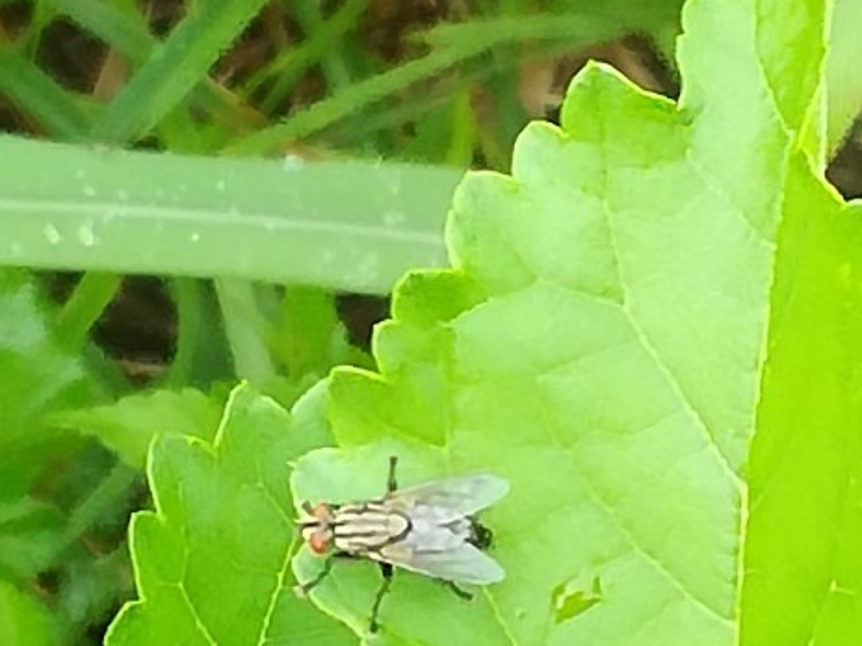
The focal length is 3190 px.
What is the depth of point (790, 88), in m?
0.155
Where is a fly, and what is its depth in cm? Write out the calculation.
Pixel: (411, 533)
Endpoints: (303, 539), (485, 528)
Size in pixels = √((485 - 303)² + (539 - 528)²) = 182 px
True size ≈ 1.1 cm
Distance = focal length × true size / size in pixels = 3190 × 1.1 / 182 = 19.3 cm
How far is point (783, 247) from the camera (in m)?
0.157
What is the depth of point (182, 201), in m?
0.271
